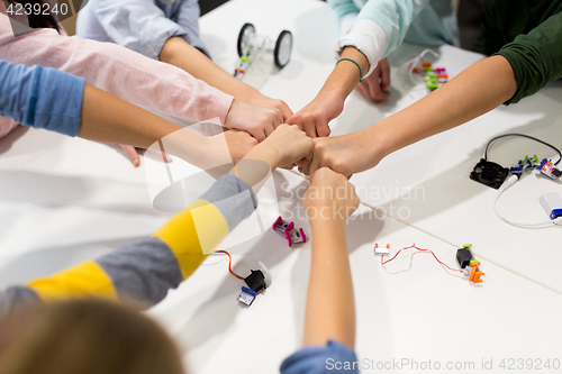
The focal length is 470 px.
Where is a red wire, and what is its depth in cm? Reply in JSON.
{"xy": [423, 251], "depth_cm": 74.8}
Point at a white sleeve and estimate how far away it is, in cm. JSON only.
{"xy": [364, 42], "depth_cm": 90.1}
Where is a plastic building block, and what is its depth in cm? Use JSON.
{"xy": [289, 231], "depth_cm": 77.5}
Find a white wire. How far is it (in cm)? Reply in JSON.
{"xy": [506, 220], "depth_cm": 77.5}
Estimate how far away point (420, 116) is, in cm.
81.4
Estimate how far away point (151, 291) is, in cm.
59.8
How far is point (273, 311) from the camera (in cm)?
68.8
